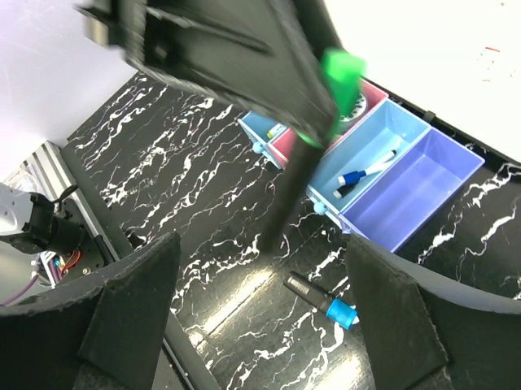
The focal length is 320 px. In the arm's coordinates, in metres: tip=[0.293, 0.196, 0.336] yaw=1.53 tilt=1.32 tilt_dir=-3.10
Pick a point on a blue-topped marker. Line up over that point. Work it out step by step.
Blue-topped marker: at (331, 306)
Spot straight below the gripper: (333, 307)
Offset right in the picture ~ -0.002 m
Offset up in the picture ~ 0.001 m
Picture right, in the arm's axes = (cos(yaw), sin(yaw)) = (cos(1.53), sin(1.53)) = (0.041, 0.999)
Picture up, in the arm's axes = (-sin(yaw), cos(yaw)) = (-0.999, 0.041)
Move = offset right * picture right + offset up * picture up = -0.002 * (0.041, 0.999) + 0.001 * (-0.999, 0.041) = (-0.001, -0.002) m
Goal = tip + move = (0.293, 0.196) + (-0.001, -0.002) = (0.292, 0.194) m
Length of the move = sqrt((-0.001)**2 + (-0.002)**2) = 0.002 m
Lined up to begin with (within 0.02 m)? 0.002 < 0.02, so yes
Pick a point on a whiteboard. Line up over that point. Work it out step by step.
Whiteboard: at (424, 50)
Spot straight below the gripper: (333, 307)
Offset right in the picture ~ 0.168 m
Offset up in the picture ~ 0.334 m
Picture right, in the arm's axes = (cos(yaw), sin(yaw)) = (cos(1.53), sin(1.53)) = (0.041, 0.999)
Picture up, in the arm's axes = (-sin(yaw), cos(yaw)) = (-0.999, 0.041)
Move = offset right * picture right + offset up * picture up = 0.168 * (0.041, 0.999) + 0.334 * (-0.999, 0.041) = (-0.327, 0.182) m
Goal = tip + move = (0.293, 0.196) + (-0.327, 0.182) = (-0.034, 0.378) m
Length of the move = sqrt((-0.327)**2 + 0.182**2) = 0.374 m
Lined up to begin with (within 0.02 m)? 0.374 >= 0.02, so no
